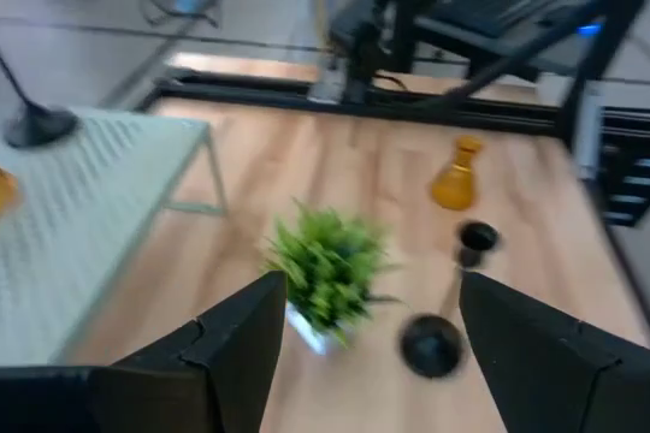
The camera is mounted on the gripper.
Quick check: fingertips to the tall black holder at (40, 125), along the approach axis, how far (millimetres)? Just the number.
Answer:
297
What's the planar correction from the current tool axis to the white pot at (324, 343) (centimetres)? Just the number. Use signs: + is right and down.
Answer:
-2.5, 17.5
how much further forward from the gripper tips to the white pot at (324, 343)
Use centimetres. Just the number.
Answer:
20.4
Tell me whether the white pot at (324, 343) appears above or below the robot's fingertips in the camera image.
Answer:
below
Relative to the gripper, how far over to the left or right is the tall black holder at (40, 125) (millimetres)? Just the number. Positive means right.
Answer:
-310
